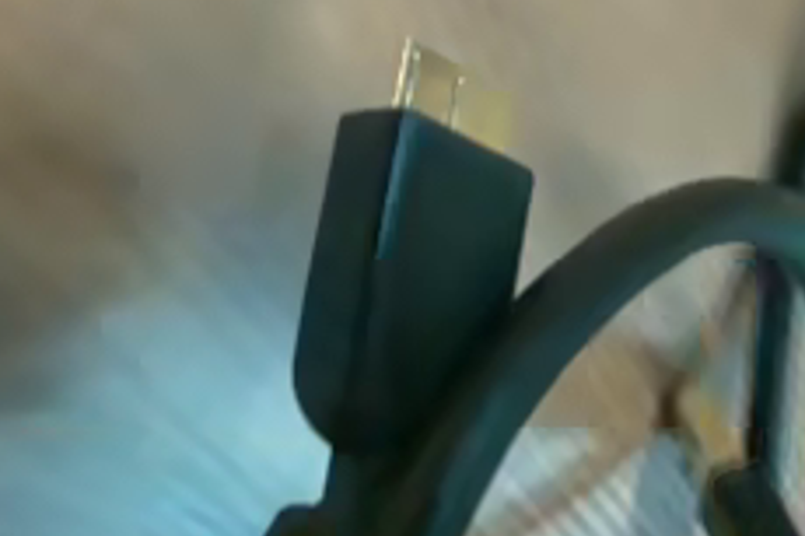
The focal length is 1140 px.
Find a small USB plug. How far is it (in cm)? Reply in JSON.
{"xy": [421, 218], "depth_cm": 8.1}
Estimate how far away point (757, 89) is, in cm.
15.4
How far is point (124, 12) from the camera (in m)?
0.099
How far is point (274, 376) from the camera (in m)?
0.122
